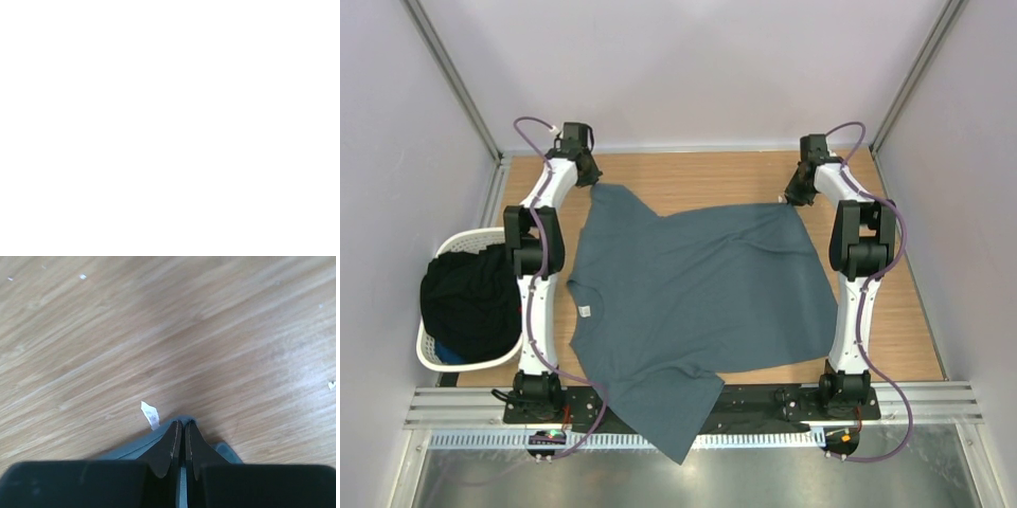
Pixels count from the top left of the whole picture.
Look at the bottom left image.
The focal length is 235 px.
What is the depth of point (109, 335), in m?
0.154
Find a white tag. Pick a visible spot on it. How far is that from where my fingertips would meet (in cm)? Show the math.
Where the fingertips would meet: at (183, 428), depth ~ 14.9 cm
White tag: at (150, 414), depth ~ 16.8 cm
Ahead = object depth - fingertip depth = 16.8 - 14.9 = 1.9 cm
Right of the fingertips ~ -2.4 cm
Down from the fingertips ~ -0.7 cm
Distance = sqrt(ahead**2 + right**2 + down**2) = sqrt(1.9**2 + (-2.4)**2 + (-0.7)**2) = 3.1 cm
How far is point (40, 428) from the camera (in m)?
0.191
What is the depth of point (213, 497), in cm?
3.2
